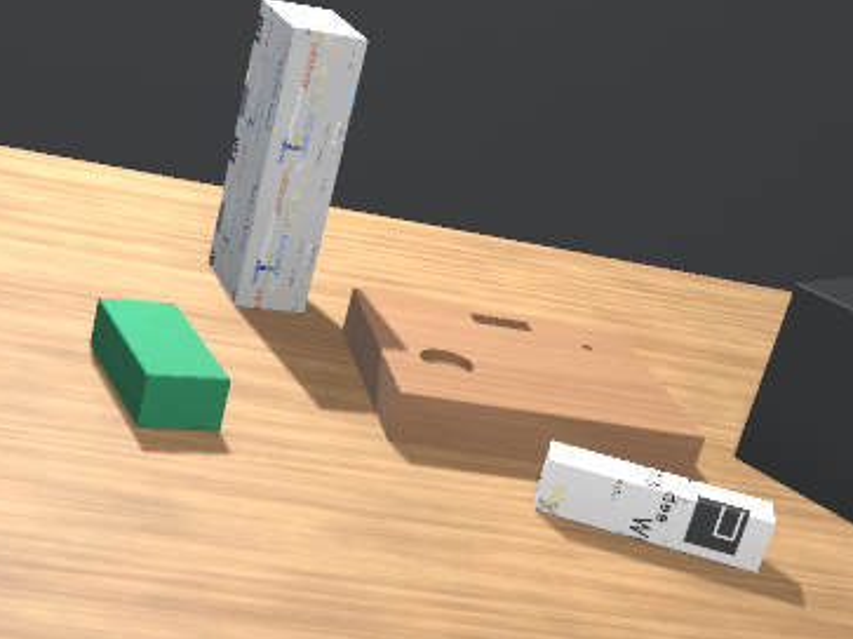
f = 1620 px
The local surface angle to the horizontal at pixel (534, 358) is 0°.
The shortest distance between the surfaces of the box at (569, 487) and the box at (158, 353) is 5.8 inches.
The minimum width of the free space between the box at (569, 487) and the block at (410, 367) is 1.3 inches.
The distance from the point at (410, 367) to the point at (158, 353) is 5.1 inches.
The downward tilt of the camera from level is 19°.
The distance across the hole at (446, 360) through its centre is 1.1 inches.
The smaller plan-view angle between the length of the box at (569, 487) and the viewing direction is 87°.
